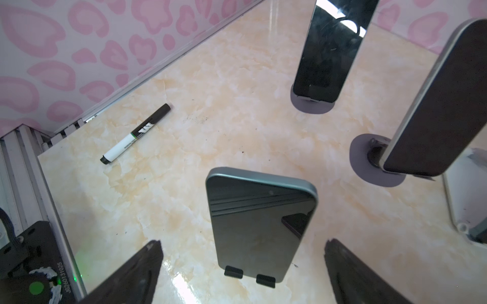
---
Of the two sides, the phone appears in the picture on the right.
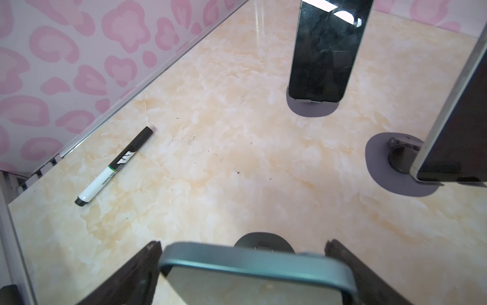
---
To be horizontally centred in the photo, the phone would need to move left.
